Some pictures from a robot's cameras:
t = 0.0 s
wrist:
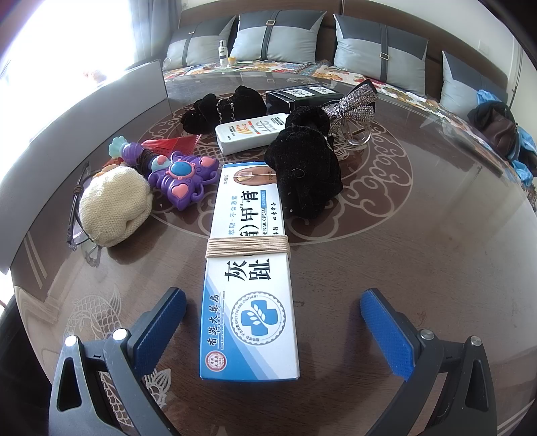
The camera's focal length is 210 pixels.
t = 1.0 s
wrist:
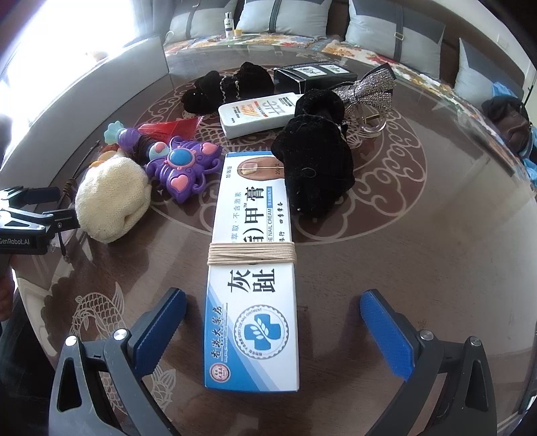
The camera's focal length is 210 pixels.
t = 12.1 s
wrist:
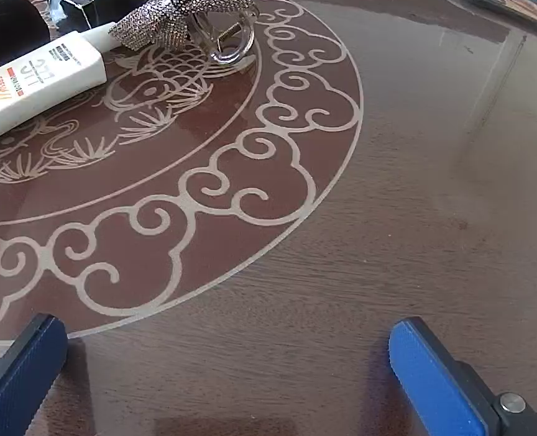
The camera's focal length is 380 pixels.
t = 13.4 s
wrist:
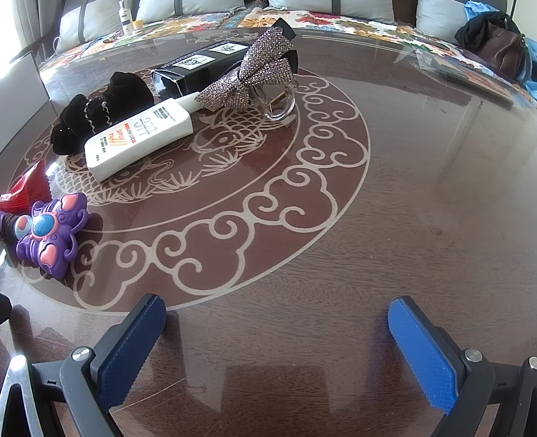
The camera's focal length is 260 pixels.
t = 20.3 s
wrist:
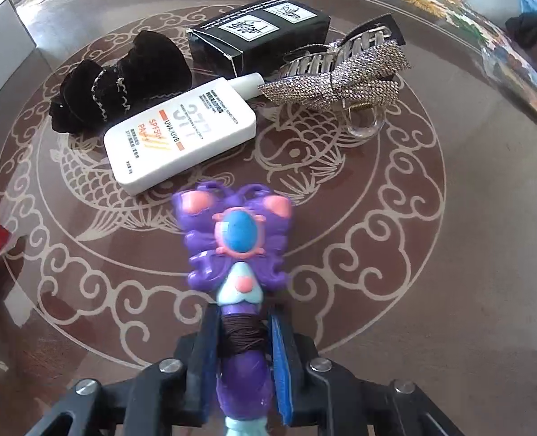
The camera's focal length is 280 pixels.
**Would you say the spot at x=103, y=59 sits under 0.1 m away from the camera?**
no

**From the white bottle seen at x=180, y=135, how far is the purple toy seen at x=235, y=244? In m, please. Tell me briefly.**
Just about 0.074 m.

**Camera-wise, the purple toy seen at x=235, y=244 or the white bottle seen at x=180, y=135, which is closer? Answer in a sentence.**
That would be the purple toy.

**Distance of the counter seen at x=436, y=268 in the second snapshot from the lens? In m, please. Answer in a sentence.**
Its depth is about 0.118 m.

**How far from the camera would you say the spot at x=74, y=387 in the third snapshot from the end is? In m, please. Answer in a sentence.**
I'd estimate 0.098 m.

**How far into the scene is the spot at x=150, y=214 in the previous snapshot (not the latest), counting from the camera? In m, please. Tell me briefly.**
Estimated at 0.147 m.

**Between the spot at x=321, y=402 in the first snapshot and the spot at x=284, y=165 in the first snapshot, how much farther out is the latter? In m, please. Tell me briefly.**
Looks like 0.049 m.

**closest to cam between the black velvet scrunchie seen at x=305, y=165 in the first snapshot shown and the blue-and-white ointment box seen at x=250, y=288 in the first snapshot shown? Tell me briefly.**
Closer: the blue-and-white ointment box

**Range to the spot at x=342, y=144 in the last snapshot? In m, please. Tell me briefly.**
About 0.167 m.

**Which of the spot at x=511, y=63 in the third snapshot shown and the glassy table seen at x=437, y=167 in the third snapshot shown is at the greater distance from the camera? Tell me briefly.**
the spot at x=511, y=63 in the third snapshot shown

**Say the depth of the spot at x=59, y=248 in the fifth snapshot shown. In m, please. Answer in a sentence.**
Its depth is about 0.130 m.

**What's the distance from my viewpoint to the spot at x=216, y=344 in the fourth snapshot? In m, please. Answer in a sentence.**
I'd say 0.104 m.

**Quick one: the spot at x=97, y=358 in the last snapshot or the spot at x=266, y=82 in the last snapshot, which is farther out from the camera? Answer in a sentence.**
The spot at x=266, y=82 in the last snapshot lies farther out.

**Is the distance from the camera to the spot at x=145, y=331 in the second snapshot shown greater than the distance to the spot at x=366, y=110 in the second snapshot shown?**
no

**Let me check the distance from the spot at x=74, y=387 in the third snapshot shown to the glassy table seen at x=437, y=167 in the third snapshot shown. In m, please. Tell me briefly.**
Somewhere around 0.171 m.

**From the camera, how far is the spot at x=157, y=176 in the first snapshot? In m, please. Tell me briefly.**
Maybe 0.147 m.

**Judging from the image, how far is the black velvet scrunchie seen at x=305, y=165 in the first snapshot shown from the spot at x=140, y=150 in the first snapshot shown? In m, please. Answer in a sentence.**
That's roughly 0.148 m.

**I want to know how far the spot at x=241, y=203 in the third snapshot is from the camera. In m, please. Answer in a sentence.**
I'd estimate 0.144 m.

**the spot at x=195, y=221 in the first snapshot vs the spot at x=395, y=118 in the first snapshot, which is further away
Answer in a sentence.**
The spot at x=395, y=118 in the first snapshot lies farther out.

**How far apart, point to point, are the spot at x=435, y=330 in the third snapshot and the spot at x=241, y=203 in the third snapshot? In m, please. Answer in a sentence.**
The distance is about 0.086 m.

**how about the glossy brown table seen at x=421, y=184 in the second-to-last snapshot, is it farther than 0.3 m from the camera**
no

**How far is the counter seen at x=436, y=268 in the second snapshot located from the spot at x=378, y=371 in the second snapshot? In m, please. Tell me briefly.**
Best guess: 0.087 m.

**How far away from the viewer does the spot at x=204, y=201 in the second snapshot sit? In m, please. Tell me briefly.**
Maybe 0.144 m.

